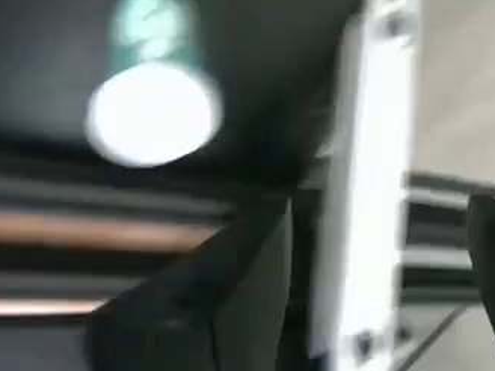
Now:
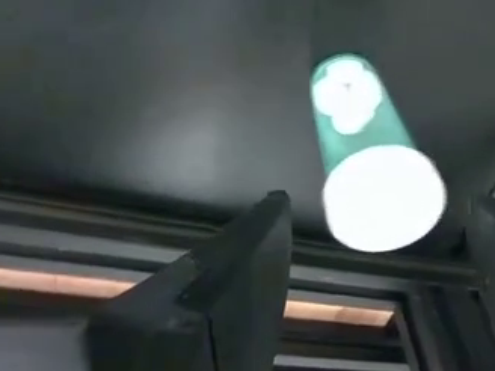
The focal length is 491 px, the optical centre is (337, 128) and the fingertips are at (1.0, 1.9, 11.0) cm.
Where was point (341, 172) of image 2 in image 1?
[113, 85]
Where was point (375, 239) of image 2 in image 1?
[149, 150]
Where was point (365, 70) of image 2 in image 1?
[171, 1]
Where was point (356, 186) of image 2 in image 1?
[128, 99]
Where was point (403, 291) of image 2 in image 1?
[230, 213]
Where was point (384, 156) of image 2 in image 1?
[151, 73]
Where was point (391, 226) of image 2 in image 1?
[164, 139]
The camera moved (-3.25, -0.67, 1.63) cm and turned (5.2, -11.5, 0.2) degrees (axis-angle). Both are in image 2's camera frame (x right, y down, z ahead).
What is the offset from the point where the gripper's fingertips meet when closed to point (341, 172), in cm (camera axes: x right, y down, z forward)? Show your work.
Same point in image 1: (113, 85)
Lens distortion: small
Without the rotation = (113, 85) rotated by (-5.2, 11.5, -0.2) degrees = (224, 132)
Shift in x = 224 - 341 = -117 px
Pixels from centre = 224 - 337 = -113 px
Depth = (focal length * move right - pixels from centre * move ahead) / shift = (491 * (-3.25) - (-113) * 1.63) / (-117) = (-1595.75 - (-184.19)) / (-117) = -1411.56 / (-117) = 12.1 cm
Right of the camera = (x - centre x) * depth / focal length = (341 - 337) * 12.1 / 491 = 0.1 cm
Down from the camera = (y - centre y) * depth / focal length = (172 - 128) * 12.1 / 491 = 1.1 cm
Offset = (right, down, depth) - fingertips = (0.1, 1.1, 12.1) - (1.0, 1.9, 11.0) = (-0.9, -0.8, 1.1) cm
Between the fingers? maybe
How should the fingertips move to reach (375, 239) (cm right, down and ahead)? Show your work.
Same point in image 1: (149, 150)
Lens distortion: small
Without the rotation = (149, 150) rotated by (-5.2, 11.5, -0.2) degrees = (254, 193)
Shift in x = 254 - 375 = -121 px
Pixels from centre = 254 - 337 = -83 px
Depth = (focal length * move right - pixels from centre * move ahead) / shift = (491 * (-3.25) - (-83) * 1.63) / (-121) = (-1595.75 - (-135.29)) / (-121) = -1460.46 / (-121) = 12.1 cm
Right of the camera = (x - centre x) * depth / focal length = (375 - 337) * 12.1 / 491 = 0.9 cm
Down from the camera = (y - centre y) * depth / focal length = (239 - 128) * 12.1 / 491 = 2.7 cm
Offset = (right, down, depth) - fingertips = (0.9, 2.7, 12.1) - (1.0, 1.9, 11.0) = (-0.1, 0.8, 1.1) cm
Between the fingers? maybe
